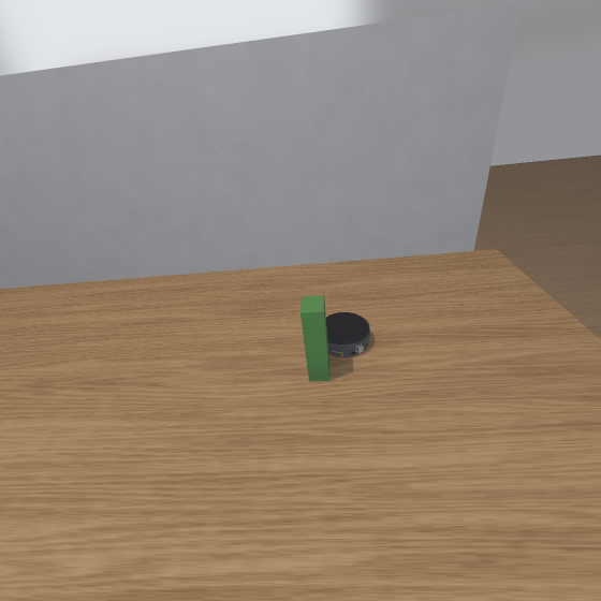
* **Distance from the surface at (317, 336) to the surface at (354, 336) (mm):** 95mm
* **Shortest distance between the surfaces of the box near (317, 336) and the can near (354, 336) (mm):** 13mm
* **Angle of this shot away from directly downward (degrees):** 58°
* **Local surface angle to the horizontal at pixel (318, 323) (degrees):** 90°
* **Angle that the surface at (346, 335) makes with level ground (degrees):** 2°
